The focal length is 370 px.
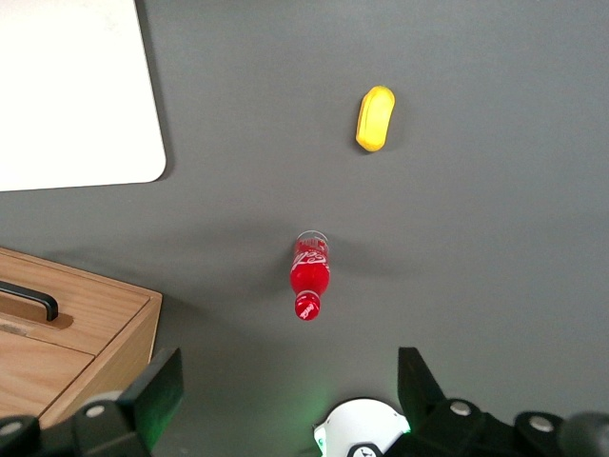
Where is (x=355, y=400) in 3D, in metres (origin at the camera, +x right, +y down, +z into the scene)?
(0.085, 0.317, 0.675)

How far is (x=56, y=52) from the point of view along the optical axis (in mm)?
489

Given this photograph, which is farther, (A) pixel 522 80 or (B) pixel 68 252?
(B) pixel 68 252

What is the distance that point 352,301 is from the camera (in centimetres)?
60.8

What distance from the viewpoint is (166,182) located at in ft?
1.797

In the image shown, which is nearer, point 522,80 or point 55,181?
point 522,80

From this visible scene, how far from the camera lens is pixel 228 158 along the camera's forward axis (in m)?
0.533

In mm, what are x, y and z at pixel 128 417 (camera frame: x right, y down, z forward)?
(-52, 54, 104)

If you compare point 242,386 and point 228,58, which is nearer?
point 228,58

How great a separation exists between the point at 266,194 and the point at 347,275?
18.3 centimetres

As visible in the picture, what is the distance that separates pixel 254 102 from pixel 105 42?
8.28 inches

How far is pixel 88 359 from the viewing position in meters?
0.443

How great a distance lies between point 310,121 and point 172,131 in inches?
7.79

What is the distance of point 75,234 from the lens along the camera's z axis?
0.580 m

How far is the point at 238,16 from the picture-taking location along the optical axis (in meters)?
0.471

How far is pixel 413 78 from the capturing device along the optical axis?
0.492 metres

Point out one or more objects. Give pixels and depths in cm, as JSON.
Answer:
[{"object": "cabinet", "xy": [68, 333], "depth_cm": 46.9}, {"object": "tray", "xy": [76, 96], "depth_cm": 50.7}, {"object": "bottle", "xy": [309, 276], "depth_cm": 44.8}]

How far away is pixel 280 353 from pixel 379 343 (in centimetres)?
17.4
